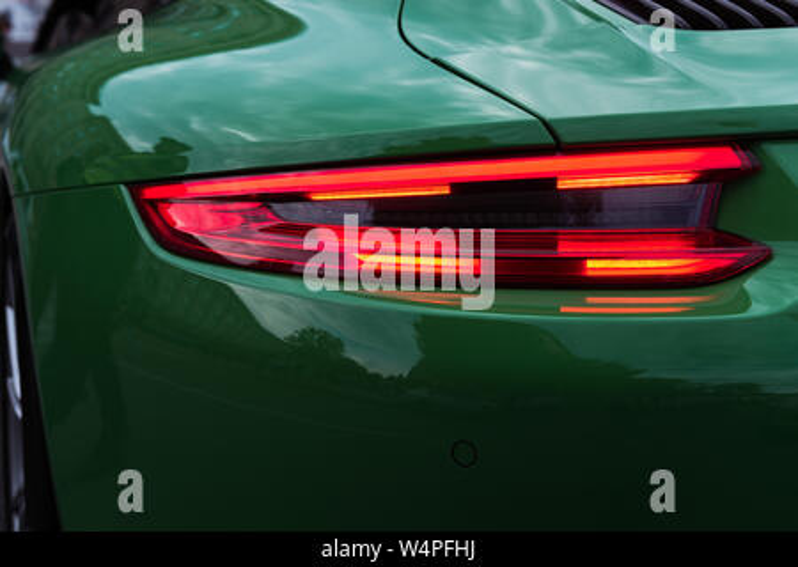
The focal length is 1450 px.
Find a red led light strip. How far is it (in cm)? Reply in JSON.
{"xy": [477, 172], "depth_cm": 120.4}
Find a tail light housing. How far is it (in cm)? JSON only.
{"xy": [479, 194], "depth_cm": 120.9}
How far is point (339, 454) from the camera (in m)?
1.20
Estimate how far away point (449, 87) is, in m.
1.23
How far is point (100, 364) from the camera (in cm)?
130.7
